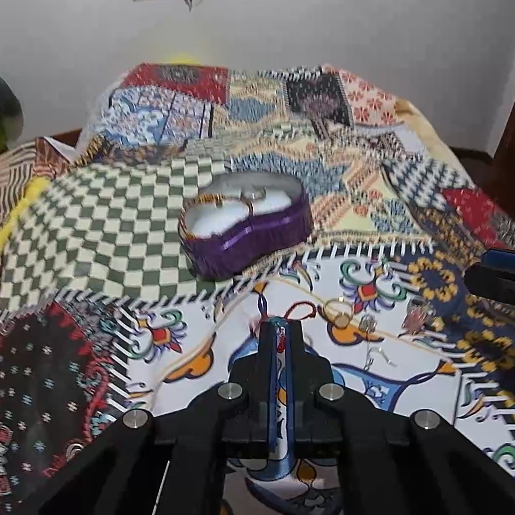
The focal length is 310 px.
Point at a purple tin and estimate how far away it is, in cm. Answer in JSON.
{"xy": [247, 227], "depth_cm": 20.9}
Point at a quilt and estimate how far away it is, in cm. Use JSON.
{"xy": [92, 232], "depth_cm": 23.7}
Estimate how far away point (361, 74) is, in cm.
135.4
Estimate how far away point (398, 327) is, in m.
0.172
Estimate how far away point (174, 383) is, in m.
0.147
